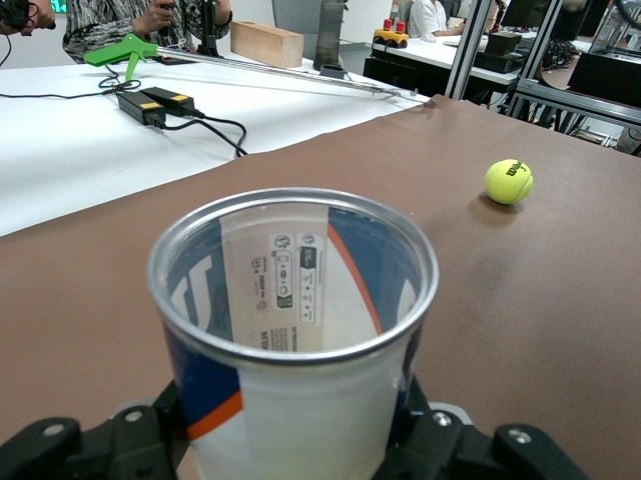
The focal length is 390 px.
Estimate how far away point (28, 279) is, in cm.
36.2
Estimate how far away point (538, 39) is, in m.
1.457
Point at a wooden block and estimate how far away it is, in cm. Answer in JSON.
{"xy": [276, 47], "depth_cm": 117.3}
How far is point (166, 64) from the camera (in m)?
1.061
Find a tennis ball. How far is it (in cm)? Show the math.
Location: (508, 177)
Endpoints: (508, 159), (508, 203)
Span in the image = 203 - 159 = 44 px
Physical span ~ 6.8 cm
Depth = focal length * physical span / span in the image = 390 * 6.8 / 44 = 60.3 cm
